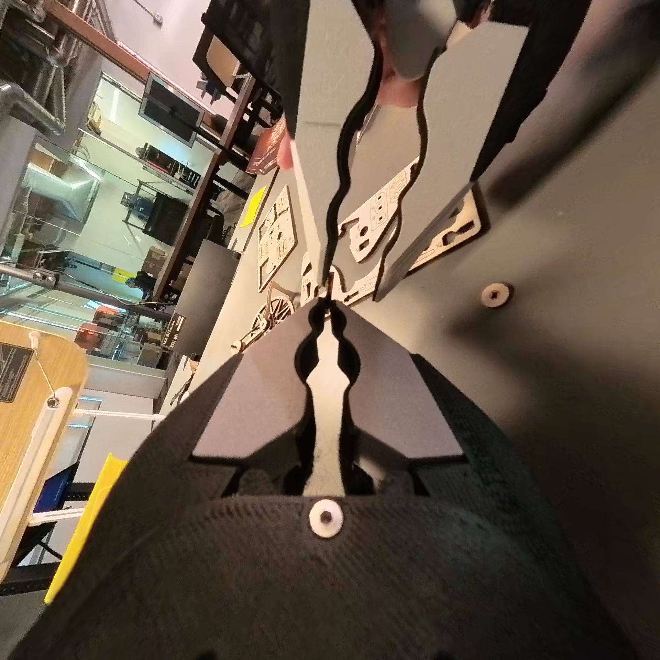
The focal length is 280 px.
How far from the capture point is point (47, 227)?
4746mm

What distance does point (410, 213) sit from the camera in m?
0.113

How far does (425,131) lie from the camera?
0.102 meters

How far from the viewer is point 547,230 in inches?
4.59

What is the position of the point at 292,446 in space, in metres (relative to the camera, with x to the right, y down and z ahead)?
(-0.009, 0.029, 0.068)

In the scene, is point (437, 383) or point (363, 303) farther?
point (363, 303)

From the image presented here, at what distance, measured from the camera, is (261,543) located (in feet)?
0.154

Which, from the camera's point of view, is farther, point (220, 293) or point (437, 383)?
point (220, 293)

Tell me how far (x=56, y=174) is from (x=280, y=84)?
6.857m

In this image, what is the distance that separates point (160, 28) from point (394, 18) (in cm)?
780.9

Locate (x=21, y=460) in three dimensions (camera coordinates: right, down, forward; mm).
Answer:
(-385, 163, 345)

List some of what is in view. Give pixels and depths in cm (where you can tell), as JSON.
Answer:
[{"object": "part-built wooden bicycle model", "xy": [271, 317]}, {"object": "black box", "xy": [203, 286], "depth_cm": 59.9}, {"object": "loose wooden washer", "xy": [494, 295], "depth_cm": 12.5}, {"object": "wooden part sheet", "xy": [364, 239], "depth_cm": 21.4}]

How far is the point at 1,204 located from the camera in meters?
3.424

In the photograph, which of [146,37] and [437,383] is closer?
[437,383]

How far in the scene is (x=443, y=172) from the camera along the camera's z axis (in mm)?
104

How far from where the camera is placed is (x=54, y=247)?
4.880 meters

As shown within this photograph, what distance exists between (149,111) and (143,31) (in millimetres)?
5533

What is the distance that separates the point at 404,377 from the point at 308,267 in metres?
0.212
